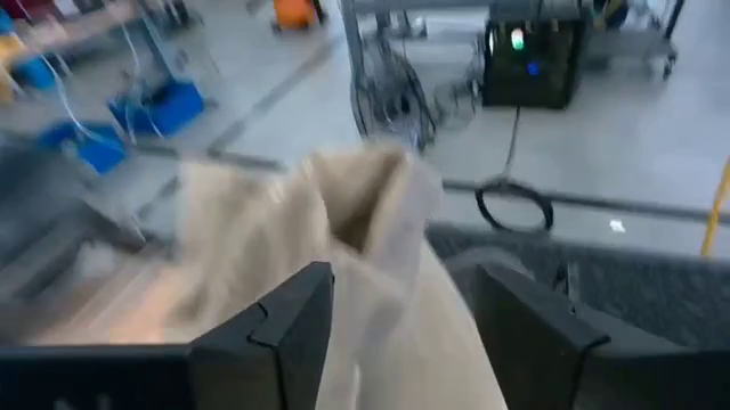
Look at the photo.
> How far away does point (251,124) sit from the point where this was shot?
~239.3 centimetres.
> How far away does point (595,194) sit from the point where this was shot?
~153.0 centimetres.
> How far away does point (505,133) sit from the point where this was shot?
~189.6 centimetres.
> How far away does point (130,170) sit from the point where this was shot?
~221.8 centimetres.
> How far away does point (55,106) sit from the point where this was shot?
~258.3 centimetres.
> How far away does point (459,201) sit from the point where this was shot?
~155.2 centimetres.
